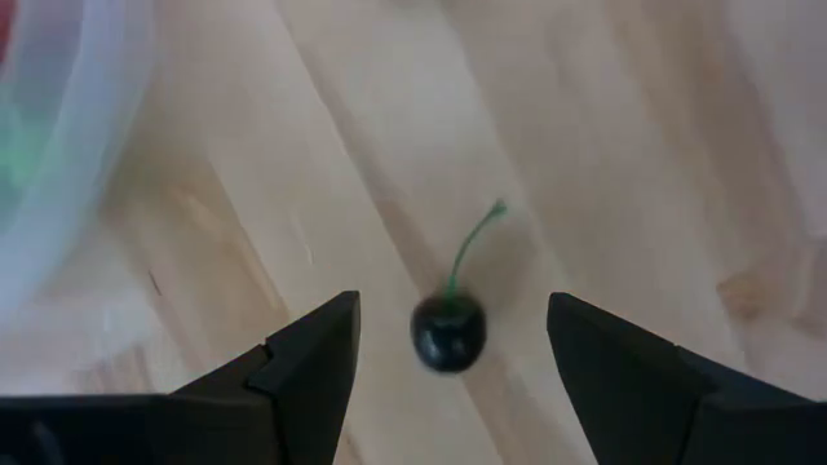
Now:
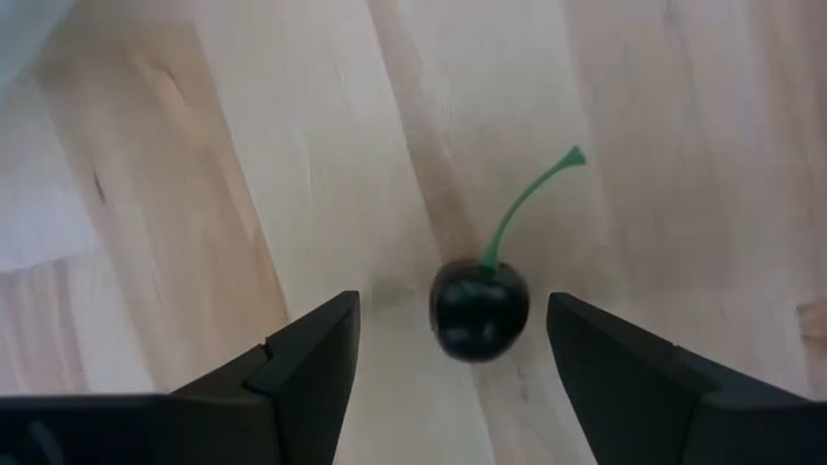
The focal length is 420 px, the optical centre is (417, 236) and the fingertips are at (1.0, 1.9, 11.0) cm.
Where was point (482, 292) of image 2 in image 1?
[448, 320]
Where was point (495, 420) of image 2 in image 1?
[490, 418]
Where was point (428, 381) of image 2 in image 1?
[421, 393]
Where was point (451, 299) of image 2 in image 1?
[427, 327]
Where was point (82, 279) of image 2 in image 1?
[154, 357]
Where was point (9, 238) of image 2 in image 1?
[98, 333]
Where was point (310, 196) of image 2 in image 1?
[311, 264]
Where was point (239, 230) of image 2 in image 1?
[264, 301]
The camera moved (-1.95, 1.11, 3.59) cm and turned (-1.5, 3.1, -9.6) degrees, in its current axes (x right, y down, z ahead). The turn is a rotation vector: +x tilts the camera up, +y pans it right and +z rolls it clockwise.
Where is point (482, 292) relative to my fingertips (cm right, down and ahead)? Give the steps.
Match in image 1: (448, 320)
Lens distortion: small
Corrected for the turn = (448, 320) rotated by (1.5, -3.1, 9.6) degrees = (412, 311)
Parallax in x = 412 − 482 = -70 px
Pixels from centre = 412 − 417 = -5 px
Depth = (focal length × move right − pixels from centre × move ahead) ÷ parallax = (420 × (-1.95) − (-5) × 3.59) ÷ (-70) = (-819 − (-17.95)) ÷ (-70) = -801.05 ÷ (-70) = 11.4 cm
Right of the camera = (x − centre x) × depth ÷ focal length = (482 − 417) × 11.4 ÷ 420 = 1.8 cm
Down from the camera = (y − centre y) × depth ÷ focal length = (292 − 236) × 11.4 ÷ 420 = 1.5 cm
Offset = (right, down, depth) − fingertips = (1.8, 1.5, 11.4) − (1.0, 1.9, 11.0) = (0.8, -0.4, 0.4) cm
Between the fingers? maybe
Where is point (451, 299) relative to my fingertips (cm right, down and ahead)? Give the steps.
Match in image 1: (427, 327)
Lens distortion: small
Corrected for the turn = (427, 327) rotated by (1.5, -3.1, 9.6) degrees = (390, 314)
Parallax in x = 390 − 451 = -61 px
Pixels from centre = 390 − 417 = -27 px
Depth = (focal length × move right − pixels from centre × move ahead) ÷ parallax = (420 × (-1.95) − (-27) × 3.59) ÷ (-61) = (-819 − (-96.93)) ÷ (-61) = -722.07 ÷ (-61) = 11.8 cm
Right of the camera = (x − centre x) × depth ÷ focal length = (451 − 417) × 11.8 ÷ 420 = 1.0 cm
Down from the camera = (y − centre y) × depth ÷ focal length = (299 − 236) × 11.8 ÷ 420 = 1.8 cm
Offset = (right, down, depth) − fingertips = (1.0, 1.8, 11.8) − (1.0, 1.9, 11.0) = (0.0, -0.1, 0.8) cm
Between the fingers? maybe
